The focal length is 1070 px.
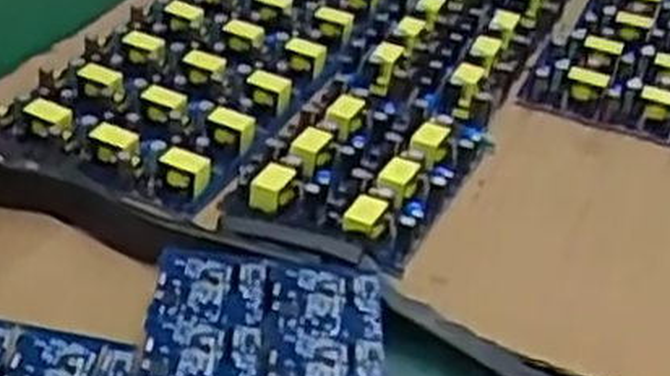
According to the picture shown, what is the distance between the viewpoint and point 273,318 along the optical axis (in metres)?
0.435

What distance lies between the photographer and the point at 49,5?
1.299 m

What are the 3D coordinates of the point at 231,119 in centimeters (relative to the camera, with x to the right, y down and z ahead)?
(-5.5, -3.7, 56.9)

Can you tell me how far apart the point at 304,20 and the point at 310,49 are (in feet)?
0.134

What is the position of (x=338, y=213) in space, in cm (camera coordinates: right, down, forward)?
(0.1, 1.2, 52.0)

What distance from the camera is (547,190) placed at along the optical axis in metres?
0.621

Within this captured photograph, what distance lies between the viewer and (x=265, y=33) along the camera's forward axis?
66.0cm

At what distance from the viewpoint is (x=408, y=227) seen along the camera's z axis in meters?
0.507

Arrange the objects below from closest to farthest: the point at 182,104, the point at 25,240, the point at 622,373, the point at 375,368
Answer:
the point at 375,368
the point at 25,240
the point at 182,104
the point at 622,373

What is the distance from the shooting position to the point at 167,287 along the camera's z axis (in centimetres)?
44.3

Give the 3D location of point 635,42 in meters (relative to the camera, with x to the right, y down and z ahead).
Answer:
(0.189, -0.092, 0.713)

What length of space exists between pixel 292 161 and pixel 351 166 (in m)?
0.031

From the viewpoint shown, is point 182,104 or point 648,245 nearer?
point 182,104

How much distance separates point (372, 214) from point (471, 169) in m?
0.102

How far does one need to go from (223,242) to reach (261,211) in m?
0.040

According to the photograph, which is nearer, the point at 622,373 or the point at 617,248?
the point at 617,248

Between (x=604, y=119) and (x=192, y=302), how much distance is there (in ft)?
1.023

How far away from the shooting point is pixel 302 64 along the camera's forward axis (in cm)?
63.4

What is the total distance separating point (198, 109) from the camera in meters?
0.574

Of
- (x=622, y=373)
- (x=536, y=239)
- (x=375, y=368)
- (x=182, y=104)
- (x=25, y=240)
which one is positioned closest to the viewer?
(x=375, y=368)

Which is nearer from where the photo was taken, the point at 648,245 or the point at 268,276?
the point at 268,276

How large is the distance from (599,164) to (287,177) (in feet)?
0.610

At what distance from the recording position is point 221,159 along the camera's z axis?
0.554m
